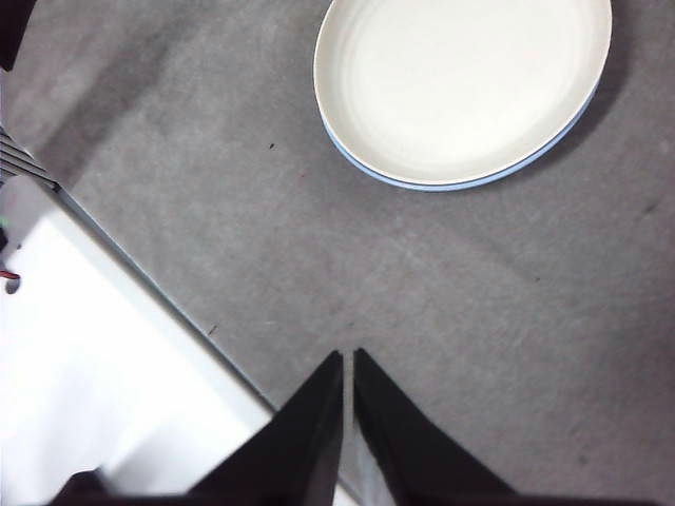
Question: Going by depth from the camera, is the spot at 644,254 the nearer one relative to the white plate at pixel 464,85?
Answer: yes

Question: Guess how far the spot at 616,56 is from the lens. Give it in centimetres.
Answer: 32.8 cm

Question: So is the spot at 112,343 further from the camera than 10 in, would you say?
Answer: yes

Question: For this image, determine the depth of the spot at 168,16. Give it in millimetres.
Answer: 478 mm

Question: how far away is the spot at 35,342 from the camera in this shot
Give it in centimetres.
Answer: 42.7 cm

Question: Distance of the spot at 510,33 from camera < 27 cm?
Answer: no

